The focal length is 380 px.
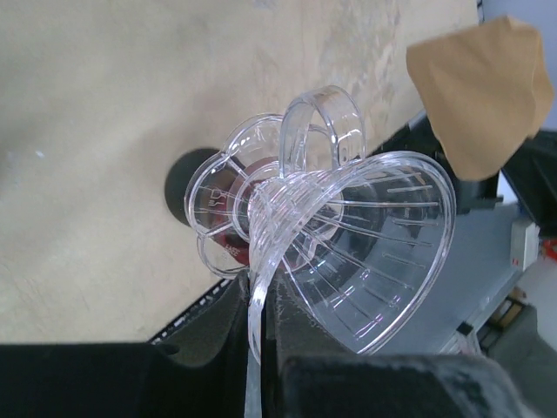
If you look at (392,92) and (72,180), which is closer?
(72,180)

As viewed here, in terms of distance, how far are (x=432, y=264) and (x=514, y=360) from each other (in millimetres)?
2509

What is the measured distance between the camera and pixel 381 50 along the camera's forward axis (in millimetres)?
503

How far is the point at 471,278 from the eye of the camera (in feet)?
2.598

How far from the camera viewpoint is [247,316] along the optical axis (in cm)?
10.2

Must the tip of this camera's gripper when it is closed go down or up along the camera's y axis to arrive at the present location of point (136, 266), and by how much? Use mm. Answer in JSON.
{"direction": "down", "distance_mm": 36}

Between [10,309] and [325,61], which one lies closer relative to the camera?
[10,309]

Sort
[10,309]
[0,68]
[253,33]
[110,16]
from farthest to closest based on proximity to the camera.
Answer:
[253,33], [10,309], [110,16], [0,68]

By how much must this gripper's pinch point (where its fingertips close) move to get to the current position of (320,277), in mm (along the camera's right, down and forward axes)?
(27, 8, 40)

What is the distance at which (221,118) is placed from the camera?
411 millimetres

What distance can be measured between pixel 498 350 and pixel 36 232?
2.305 metres

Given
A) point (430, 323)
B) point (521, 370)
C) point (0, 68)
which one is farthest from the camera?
point (521, 370)

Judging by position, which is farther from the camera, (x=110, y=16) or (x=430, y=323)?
(x=430, y=323)

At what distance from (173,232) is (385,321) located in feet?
0.954

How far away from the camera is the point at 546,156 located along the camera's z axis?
0.229 m

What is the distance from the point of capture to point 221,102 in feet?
1.331

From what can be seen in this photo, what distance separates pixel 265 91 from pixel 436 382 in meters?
0.426

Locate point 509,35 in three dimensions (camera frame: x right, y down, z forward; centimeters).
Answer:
(12.5, -9.4, 19.8)

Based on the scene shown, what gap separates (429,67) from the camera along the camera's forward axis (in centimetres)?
24.8

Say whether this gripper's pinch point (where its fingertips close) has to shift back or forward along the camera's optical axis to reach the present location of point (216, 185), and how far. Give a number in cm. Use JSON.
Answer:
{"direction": "forward", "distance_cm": 5.9}

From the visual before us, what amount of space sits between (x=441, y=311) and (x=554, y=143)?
0.615m

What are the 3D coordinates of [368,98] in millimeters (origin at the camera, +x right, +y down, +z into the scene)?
(124, -152, 514)

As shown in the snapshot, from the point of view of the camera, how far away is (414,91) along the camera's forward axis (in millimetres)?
560

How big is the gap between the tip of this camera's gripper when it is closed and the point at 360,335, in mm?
68

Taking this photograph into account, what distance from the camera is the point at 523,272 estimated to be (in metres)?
0.913

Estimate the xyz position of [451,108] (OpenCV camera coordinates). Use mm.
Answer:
(118, -68, 252)

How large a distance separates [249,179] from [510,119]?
16.6 centimetres
